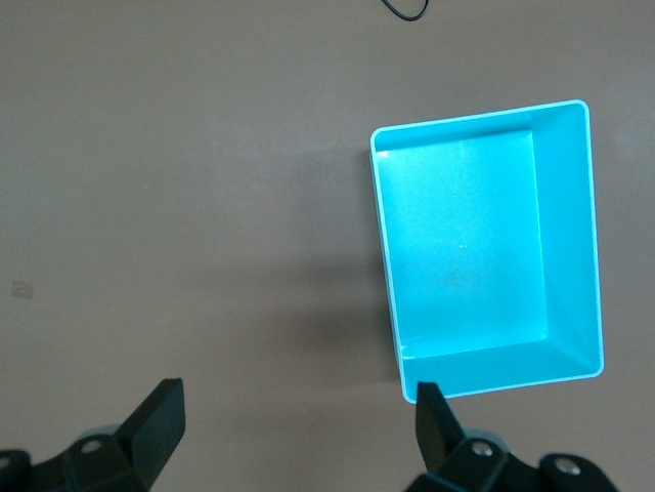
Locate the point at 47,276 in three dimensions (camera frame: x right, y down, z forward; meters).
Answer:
(-0.395, 0.040, 0.548)

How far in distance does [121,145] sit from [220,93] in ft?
0.495

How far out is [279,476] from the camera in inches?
23.00

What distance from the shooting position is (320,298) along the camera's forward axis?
0.553 m

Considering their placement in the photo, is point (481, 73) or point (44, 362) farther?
point (44, 362)

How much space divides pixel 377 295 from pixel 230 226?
0.223 meters

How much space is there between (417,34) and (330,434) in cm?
56.7

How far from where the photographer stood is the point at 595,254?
1.481 feet

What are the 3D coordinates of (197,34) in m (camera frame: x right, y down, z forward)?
(-0.174, -0.279, 0.514)

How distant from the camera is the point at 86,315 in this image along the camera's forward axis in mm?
555

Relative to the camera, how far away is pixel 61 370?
0.564 meters

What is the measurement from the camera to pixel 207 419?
573 mm

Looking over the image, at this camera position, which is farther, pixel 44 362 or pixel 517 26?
pixel 44 362

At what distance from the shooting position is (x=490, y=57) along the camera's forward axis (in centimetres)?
51.9

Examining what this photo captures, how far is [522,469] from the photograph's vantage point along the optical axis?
0.103m

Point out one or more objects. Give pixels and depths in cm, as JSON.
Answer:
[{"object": "box", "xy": [466, 257], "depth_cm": 54.7}]

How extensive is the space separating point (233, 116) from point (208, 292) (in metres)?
0.242

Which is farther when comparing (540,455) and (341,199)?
(540,455)
